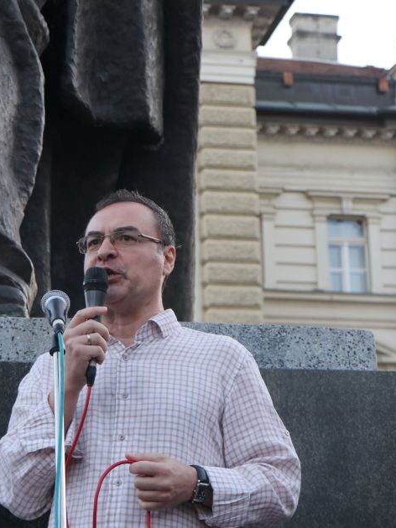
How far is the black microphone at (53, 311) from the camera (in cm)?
254.7
